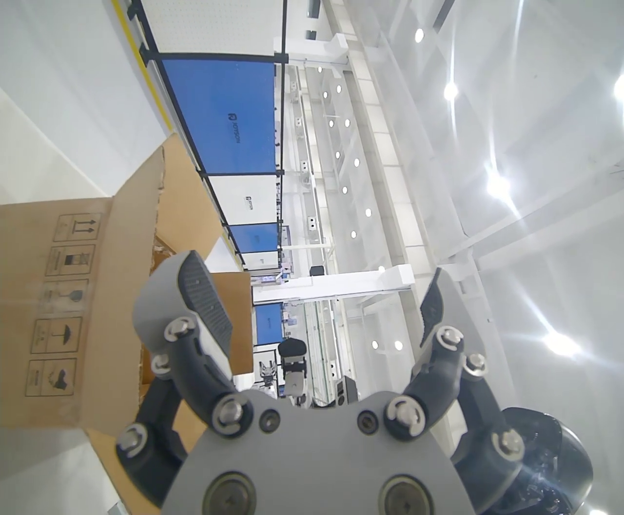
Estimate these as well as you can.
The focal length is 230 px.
how far past the spot at column 497, row 487 is the spot at column 290, row 85, depth-wise
I need it in feet. Reply in plain English. -> Approximately 27 feet.
Which would the camera see as farther away: the spot at column 258, row 324 or the spot at column 519, row 122? Reply in plain English. -> Probably the spot at column 258, row 324.
the depth at the spot at column 325, row 51? I need it in feet. Reply in plain English. -> It's roughly 22 feet from the lens.
Find the distance between the spot at column 431, row 60 and the spot at column 519, row 122. I need it in feet. Reply in plain English. -> That's roughly 9 feet.
How far does the camera sit from the spot at column 431, row 60? I need it in feet. Reply in plain English. -> That's 16 feet.
In this picture, how far from the camera is the spot at column 476, row 82? I need it in feet. Reply in plain English. -> Depth: 13 feet.
